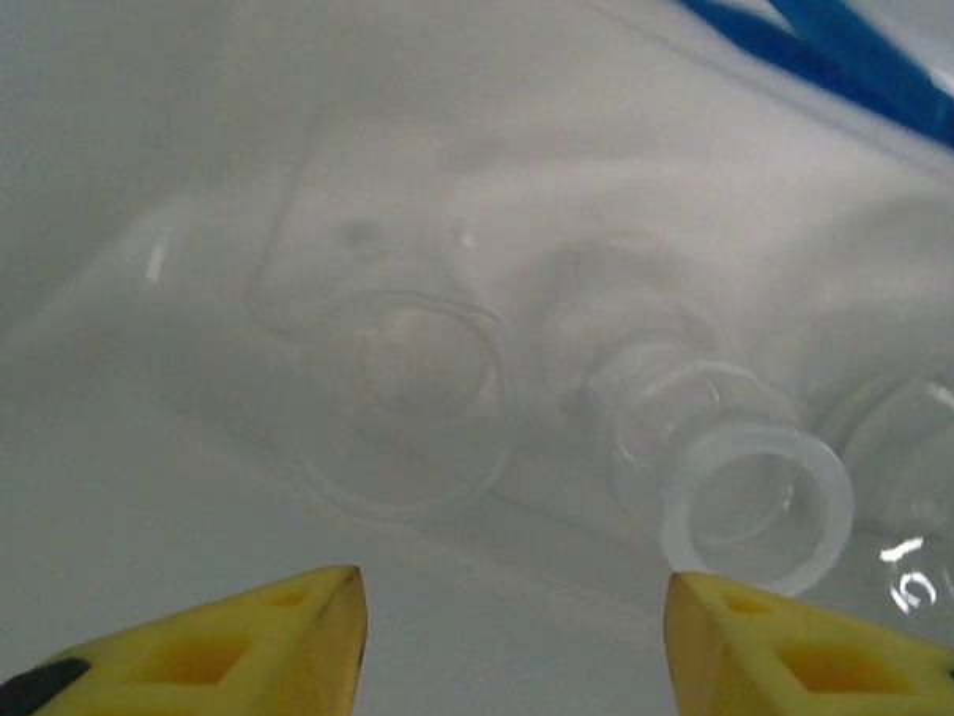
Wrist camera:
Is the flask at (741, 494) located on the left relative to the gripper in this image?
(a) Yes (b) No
b
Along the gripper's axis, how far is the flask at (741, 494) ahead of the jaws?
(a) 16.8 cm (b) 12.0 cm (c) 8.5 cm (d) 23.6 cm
c
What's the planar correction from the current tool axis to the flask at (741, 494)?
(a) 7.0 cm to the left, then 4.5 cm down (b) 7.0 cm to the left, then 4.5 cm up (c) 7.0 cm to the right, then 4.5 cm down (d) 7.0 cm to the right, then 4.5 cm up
c
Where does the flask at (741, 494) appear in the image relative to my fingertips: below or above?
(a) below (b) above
b
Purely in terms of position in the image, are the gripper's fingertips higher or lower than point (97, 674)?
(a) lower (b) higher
b
